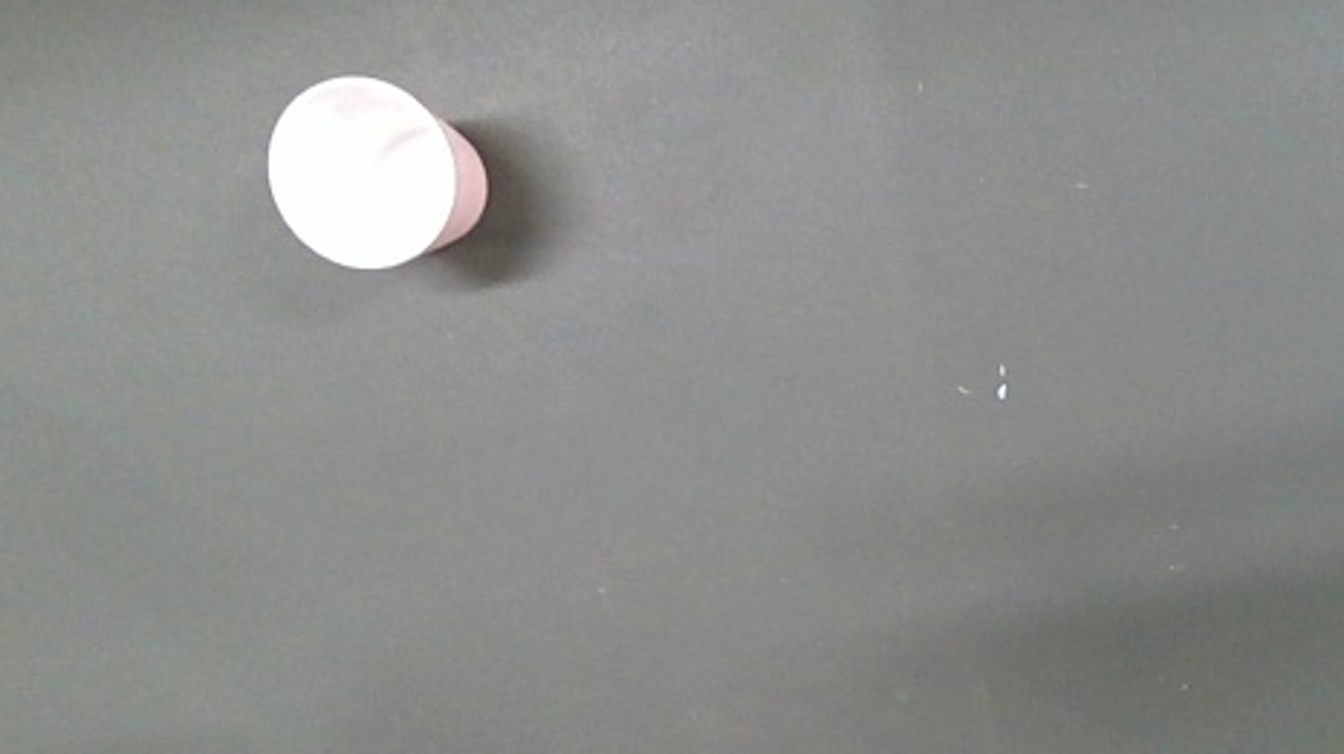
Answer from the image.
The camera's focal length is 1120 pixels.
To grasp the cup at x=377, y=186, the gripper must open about 8.4cm.
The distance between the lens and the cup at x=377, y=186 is 47.5cm.
